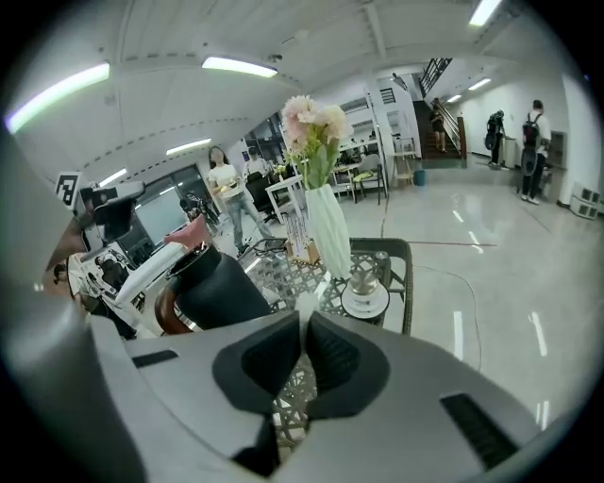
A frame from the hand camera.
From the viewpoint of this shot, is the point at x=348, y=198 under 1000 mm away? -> No
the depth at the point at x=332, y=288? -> 32.2 cm
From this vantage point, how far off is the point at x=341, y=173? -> 250.9 cm
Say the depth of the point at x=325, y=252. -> 27.8 cm
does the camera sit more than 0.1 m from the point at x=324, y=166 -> Yes
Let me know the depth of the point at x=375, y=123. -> 189.5 cm
